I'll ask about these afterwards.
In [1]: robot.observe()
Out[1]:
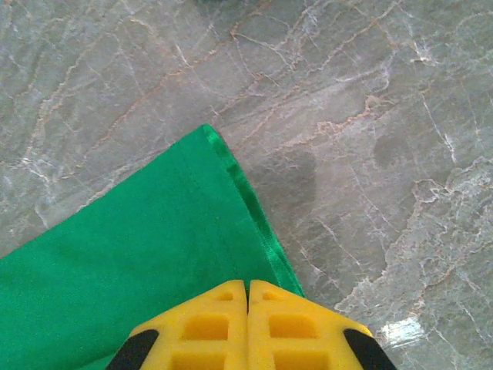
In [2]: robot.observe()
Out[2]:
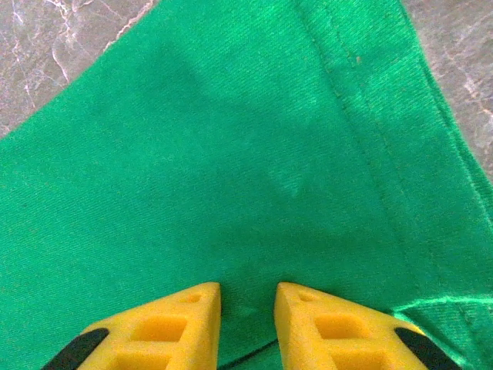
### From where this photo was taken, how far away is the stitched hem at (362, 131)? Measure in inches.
The z-distance from the camera to the stitched hem at (362, 131) is 3.2 inches.

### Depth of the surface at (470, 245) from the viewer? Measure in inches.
The range from the camera to the surface at (470, 245) is 3.0 inches.

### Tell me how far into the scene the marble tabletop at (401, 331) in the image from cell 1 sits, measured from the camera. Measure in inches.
Seen from the camera, the marble tabletop at (401, 331) in the image from cell 1 lies at a depth of 5.1 inches.

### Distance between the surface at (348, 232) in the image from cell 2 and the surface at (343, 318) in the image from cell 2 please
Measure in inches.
The surface at (343, 318) in the image from cell 2 lies at a distance from the surface at (348, 232) in the image from cell 2 of about 0.9 inches.

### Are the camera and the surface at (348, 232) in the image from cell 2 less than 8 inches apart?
yes

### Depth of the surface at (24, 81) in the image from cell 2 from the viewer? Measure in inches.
The camera depth at the surface at (24, 81) in the image from cell 2 is 4.4 inches.

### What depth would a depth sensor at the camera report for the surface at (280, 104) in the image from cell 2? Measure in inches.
The distance between the lens and the surface at (280, 104) in the image from cell 2 is 3.4 inches.

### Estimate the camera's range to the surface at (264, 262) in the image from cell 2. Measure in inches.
Judging by eye, the surface at (264, 262) in the image from cell 2 is 3.6 inches from the camera.

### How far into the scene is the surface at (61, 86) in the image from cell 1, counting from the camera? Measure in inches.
In camera coordinates, the surface at (61, 86) in the image from cell 1 has a depth of 5.7 inches.

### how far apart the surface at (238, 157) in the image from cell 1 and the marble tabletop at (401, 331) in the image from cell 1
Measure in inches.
The distance separating the surface at (238, 157) in the image from cell 1 and the marble tabletop at (401, 331) in the image from cell 1 is roughly 4.1 inches.

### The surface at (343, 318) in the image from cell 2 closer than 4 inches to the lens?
yes

